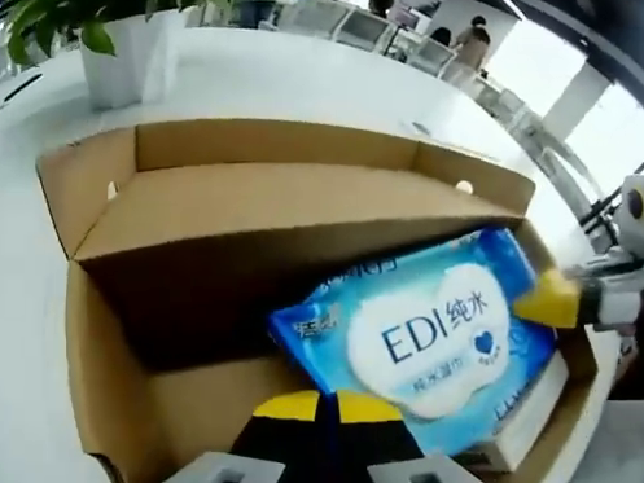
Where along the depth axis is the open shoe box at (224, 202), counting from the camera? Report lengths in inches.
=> 4.7 inches or so.
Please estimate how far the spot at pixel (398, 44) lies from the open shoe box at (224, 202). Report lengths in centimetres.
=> I get 402.6 centimetres.
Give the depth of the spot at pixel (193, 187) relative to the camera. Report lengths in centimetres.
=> The spot at pixel (193, 187) sits about 14.2 centimetres away.
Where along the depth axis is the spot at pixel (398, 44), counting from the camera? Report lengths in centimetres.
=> Estimated at 291.8 centimetres.
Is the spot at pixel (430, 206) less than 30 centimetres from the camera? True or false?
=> True
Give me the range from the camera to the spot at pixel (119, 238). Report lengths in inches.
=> Around 3.0 inches.
